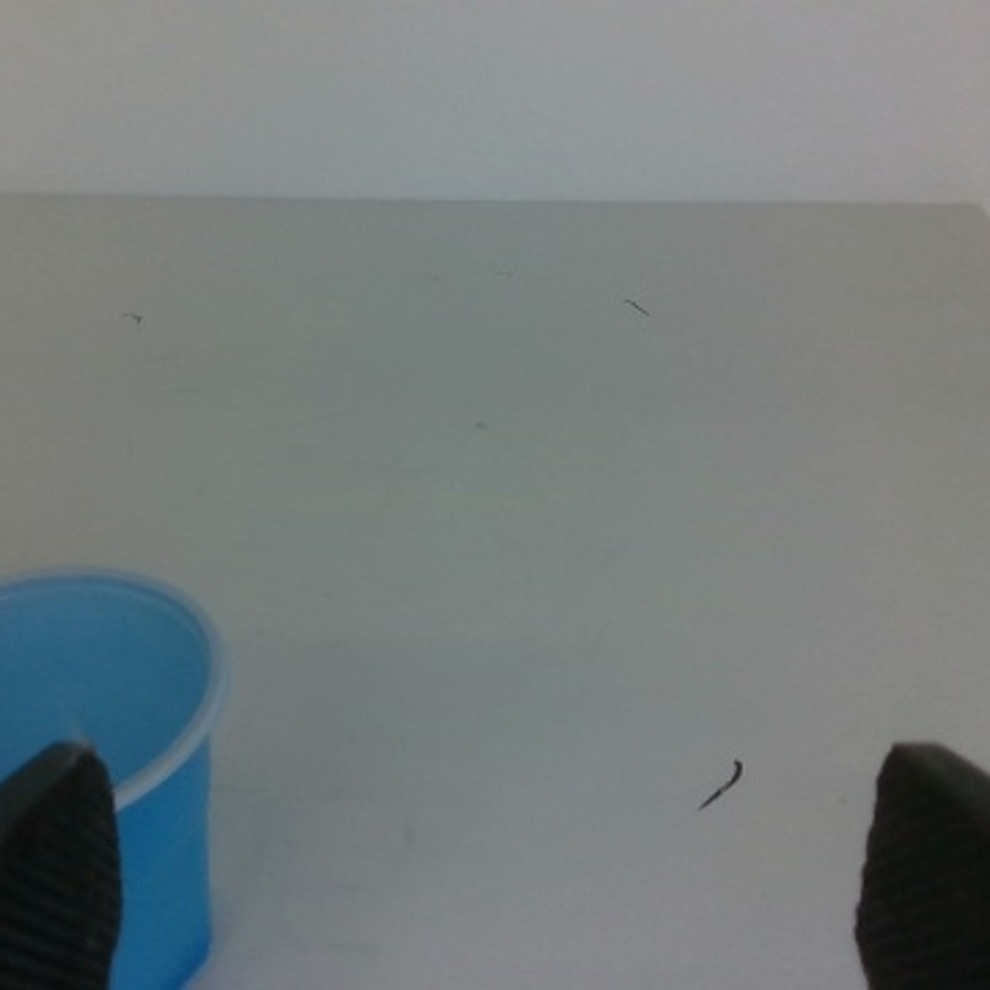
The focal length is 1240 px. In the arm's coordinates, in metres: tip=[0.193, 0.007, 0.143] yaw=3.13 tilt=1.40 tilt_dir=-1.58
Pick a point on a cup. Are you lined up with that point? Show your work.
Cup: pixel (61, 655)
Spot straight below the gripper: below the picture
Gap right in the picture: about -0.086 m
Gap up in the picture: about 0.121 m
Picture right, in the arm's axes = (cos(yaw), sin(yaw)) = (cos(3.13), sin(3.13)) = (-1.000, 0.012)
Picture up, in the arm's axes = (-sin(yaw), cos(yaw)) = (-0.012, -1.000)
Move = gap right * picture right + gap up * picture up = -0.086 * (-1.000, 0.012) + 0.121 * (-0.012, -1.000) = (0.085, -0.122) m
Goal = tip + move = (0.193, 0.007) + (0.085, -0.122) = (0.278, -0.115) m
Distance to move = sqrt(0.085^2 + (-0.122)^2) = 0.149 m
Lined up (within 0.02 m)? 0.149 >= 0.02, so no
